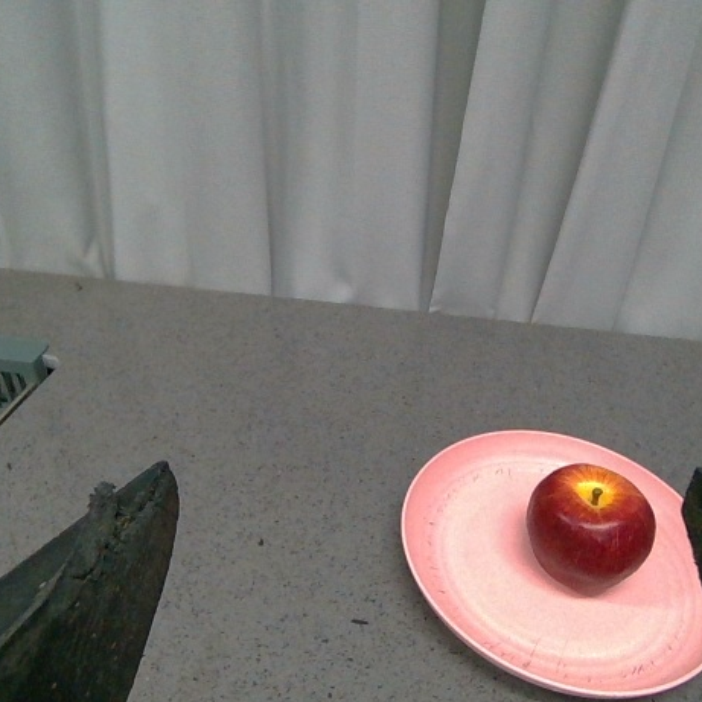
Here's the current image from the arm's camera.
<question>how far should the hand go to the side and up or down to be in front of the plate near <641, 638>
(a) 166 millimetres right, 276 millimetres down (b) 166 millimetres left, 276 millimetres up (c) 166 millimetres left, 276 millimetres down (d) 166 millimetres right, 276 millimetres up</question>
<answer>a</answer>
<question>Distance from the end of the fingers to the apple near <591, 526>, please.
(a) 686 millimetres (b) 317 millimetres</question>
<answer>b</answer>
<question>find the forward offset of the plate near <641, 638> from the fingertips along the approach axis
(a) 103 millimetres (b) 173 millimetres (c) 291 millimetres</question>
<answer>b</answer>
